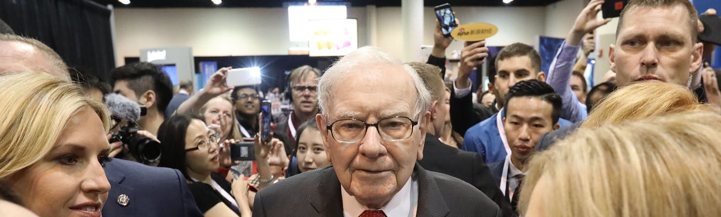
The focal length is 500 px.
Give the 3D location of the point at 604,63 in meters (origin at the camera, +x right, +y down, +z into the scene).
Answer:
(2.52, -0.46, 4.94)

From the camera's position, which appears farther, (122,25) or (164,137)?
(122,25)

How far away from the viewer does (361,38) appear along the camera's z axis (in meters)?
16.0

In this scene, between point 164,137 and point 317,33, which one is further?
point 317,33

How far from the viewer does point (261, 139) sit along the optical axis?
3.20m

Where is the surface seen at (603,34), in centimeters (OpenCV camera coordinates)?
(238, -72, 471)

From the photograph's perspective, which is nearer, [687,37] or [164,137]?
[687,37]

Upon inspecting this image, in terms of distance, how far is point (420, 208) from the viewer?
143 cm

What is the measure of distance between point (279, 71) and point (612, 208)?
615 inches

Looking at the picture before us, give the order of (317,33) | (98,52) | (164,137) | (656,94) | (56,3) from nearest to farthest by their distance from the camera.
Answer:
(656,94) → (164,137) → (56,3) → (98,52) → (317,33)

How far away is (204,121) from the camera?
3.06 metres

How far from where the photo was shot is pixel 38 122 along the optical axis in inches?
49.7

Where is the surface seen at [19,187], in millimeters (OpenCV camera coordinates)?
(-822, 193, 1263)

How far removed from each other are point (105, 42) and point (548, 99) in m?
8.18

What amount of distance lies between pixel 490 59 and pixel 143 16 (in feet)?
44.0

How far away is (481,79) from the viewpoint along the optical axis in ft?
46.0

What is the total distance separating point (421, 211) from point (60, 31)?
7.18 m

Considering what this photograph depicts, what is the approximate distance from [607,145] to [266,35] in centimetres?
1567

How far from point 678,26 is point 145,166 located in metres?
1.92

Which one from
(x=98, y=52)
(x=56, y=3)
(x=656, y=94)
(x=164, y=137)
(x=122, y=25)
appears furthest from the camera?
(x=122, y=25)

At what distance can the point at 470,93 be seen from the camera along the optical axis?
3.27 metres

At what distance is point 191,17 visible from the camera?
15.6 metres

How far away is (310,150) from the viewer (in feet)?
9.47
